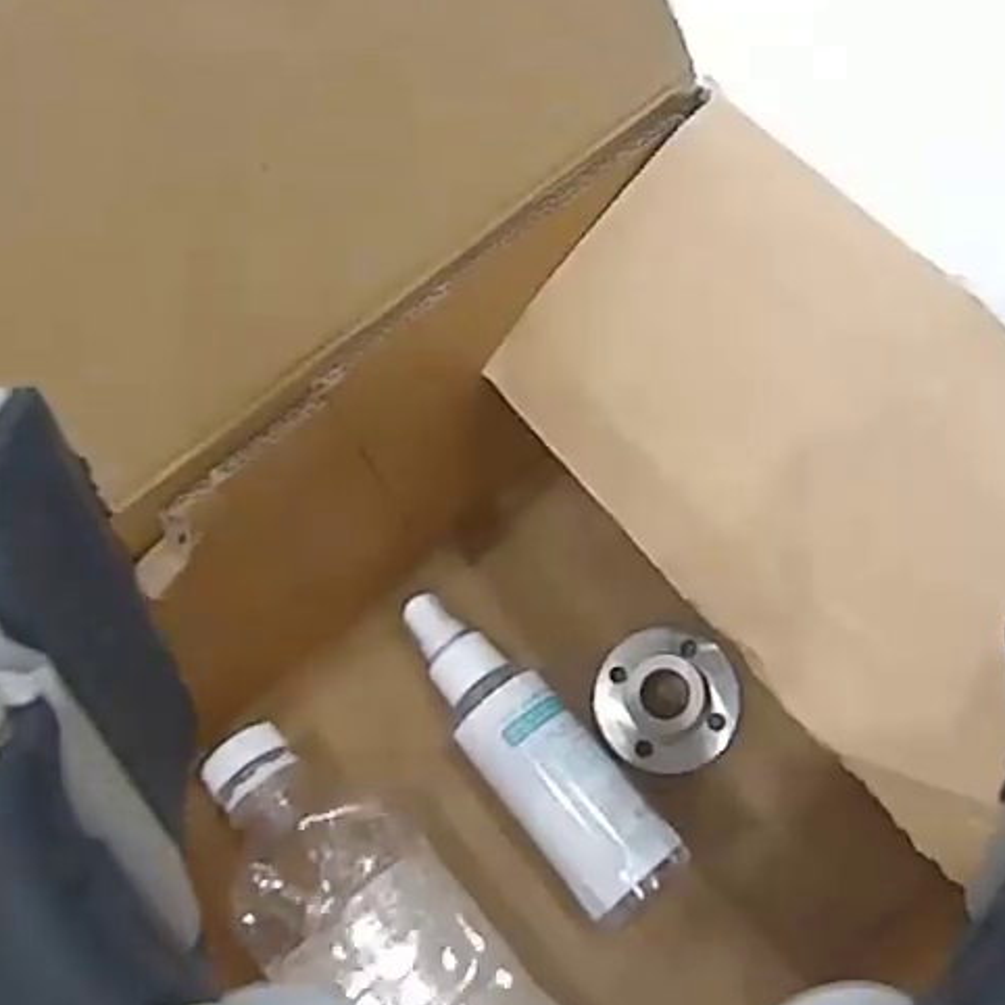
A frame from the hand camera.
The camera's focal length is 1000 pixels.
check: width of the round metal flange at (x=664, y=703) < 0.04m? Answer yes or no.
No
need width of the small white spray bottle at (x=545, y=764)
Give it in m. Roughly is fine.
0.04
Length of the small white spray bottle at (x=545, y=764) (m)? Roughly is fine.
0.14
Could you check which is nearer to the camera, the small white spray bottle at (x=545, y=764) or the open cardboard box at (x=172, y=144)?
open cardboard box
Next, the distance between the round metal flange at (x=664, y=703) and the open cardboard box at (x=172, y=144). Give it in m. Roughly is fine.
0.26
